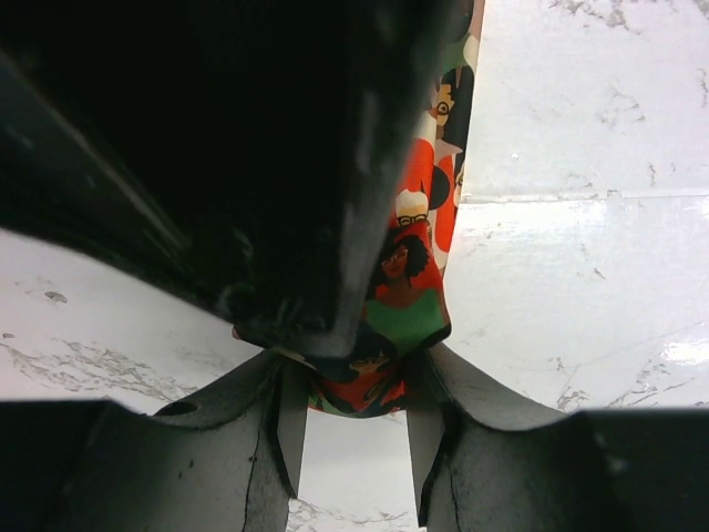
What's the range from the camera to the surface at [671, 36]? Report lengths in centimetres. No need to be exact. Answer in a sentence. Measured from the camera, the surface at [671, 36] is 12 centimetres away.
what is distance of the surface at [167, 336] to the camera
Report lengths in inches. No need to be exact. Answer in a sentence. The surface at [167, 336] appears at a camera distance of 6 inches.
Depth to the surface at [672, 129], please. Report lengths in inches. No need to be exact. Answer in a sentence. From the lens, the surface at [672, 129] is about 5 inches away.
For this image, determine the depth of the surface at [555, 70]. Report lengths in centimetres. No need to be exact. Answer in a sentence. In this image, the depth of the surface at [555, 70] is roughly 12 centimetres.
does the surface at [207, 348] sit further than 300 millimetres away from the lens No
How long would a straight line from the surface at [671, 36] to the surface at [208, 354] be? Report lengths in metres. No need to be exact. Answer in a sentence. Going straight from the surface at [671, 36] to the surface at [208, 354] covers 0.18 metres.
